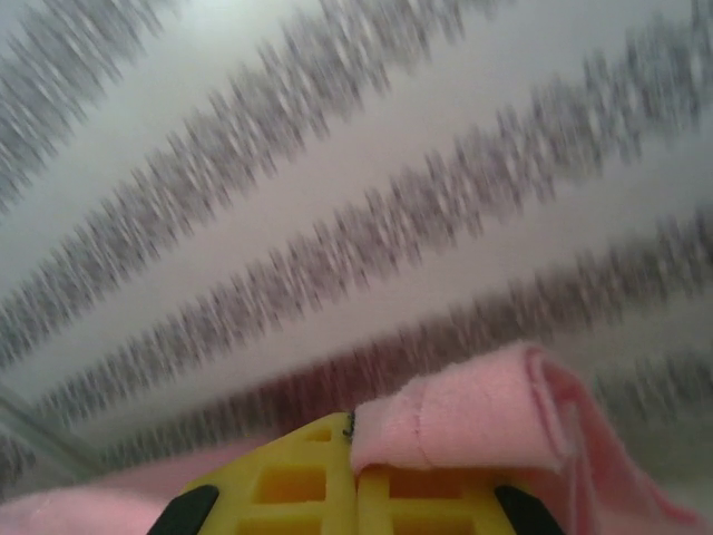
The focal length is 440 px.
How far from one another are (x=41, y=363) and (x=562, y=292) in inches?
27.75

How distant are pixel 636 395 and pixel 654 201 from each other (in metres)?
0.204

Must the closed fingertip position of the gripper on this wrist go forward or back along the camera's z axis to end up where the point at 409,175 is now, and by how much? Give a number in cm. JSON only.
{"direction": "forward", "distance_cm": 25.5}

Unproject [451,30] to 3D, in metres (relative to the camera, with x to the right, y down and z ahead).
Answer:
(0.062, -0.158, 0.285)

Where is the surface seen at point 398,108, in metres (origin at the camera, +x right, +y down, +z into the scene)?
(0.031, -0.120, 0.321)

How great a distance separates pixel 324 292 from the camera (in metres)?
0.436

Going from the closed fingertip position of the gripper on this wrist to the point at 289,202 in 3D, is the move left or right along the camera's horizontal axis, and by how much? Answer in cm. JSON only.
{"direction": "left", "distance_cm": 6.0}

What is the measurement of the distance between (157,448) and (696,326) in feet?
2.420

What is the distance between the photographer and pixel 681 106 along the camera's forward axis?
0.908 ft

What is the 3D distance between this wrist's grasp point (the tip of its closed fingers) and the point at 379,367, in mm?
391

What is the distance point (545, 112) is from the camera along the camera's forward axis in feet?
0.979

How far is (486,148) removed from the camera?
0.322 m

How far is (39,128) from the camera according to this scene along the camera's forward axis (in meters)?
0.411

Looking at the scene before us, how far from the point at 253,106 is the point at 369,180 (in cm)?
10.9

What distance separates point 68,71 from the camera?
37.2cm

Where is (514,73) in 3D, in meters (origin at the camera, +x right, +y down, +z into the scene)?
(0.105, -0.133, 0.290)

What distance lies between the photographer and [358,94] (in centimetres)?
32.3

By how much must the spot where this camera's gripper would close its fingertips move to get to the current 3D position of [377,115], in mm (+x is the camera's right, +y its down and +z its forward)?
(15, -153, 234)

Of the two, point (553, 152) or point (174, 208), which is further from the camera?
point (174, 208)

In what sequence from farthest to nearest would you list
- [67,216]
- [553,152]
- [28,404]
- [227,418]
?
[28,404]
[227,418]
[67,216]
[553,152]

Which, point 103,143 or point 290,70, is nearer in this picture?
point 290,70

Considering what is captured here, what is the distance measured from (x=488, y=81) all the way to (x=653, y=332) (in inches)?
10.12

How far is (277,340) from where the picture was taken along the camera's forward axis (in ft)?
1.613

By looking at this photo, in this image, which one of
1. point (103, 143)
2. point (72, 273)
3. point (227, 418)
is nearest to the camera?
point (103, 143)

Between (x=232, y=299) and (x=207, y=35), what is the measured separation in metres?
0.254

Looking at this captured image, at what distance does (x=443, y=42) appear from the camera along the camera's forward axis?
290 mm

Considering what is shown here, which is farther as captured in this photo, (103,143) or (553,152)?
(103,143)
